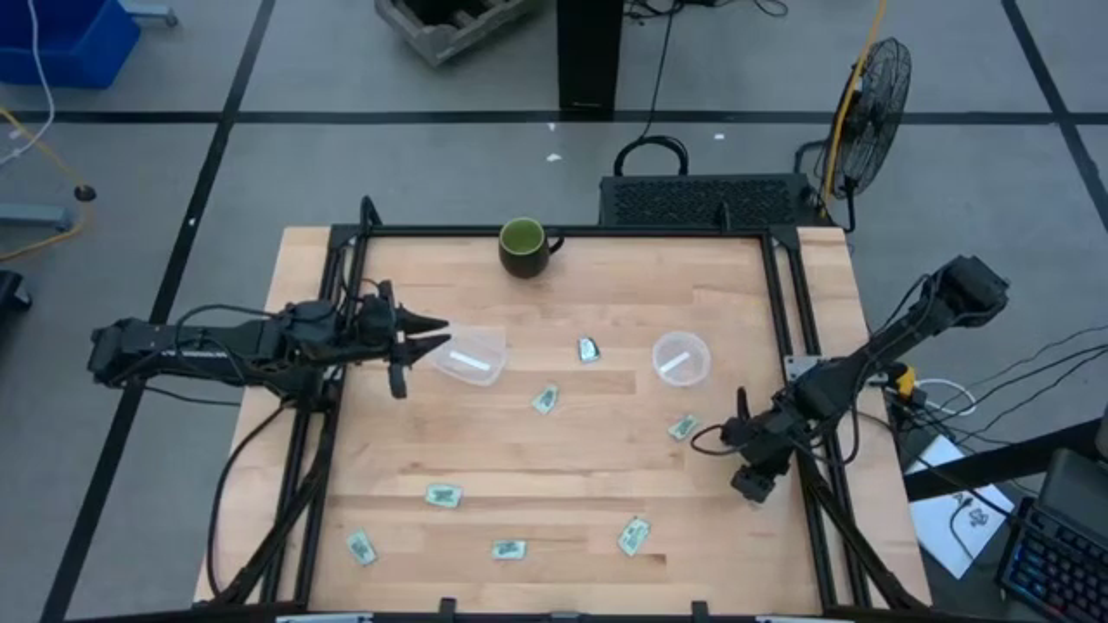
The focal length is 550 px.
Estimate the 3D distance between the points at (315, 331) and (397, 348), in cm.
12.4
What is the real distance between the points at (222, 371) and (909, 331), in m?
1.004
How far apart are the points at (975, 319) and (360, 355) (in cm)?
83.2
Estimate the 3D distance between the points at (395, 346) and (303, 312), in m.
0.135
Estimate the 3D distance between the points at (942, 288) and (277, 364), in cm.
92.1
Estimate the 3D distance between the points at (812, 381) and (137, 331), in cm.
95.7
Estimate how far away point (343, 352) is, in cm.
79.0
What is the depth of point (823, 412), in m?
0.796
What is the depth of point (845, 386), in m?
0.782
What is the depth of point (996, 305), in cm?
71.5
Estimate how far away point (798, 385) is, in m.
0.814
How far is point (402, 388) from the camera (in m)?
0.773
